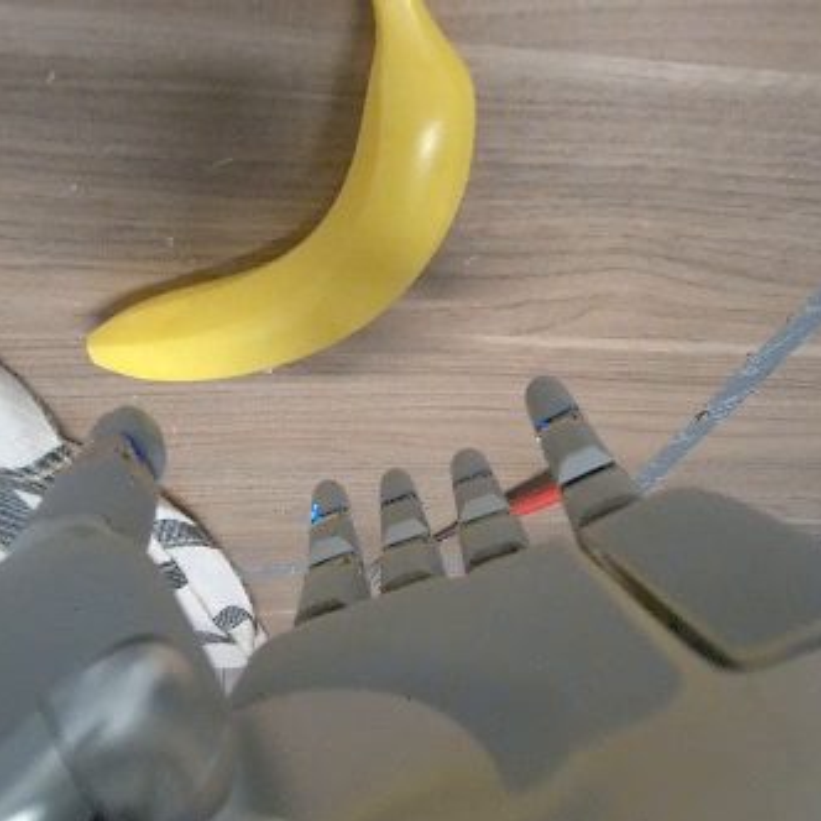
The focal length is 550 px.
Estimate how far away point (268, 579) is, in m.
0.455
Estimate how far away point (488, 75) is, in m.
0.162
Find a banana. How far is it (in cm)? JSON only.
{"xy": [233, 325], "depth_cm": 20.4}
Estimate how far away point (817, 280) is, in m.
0.234
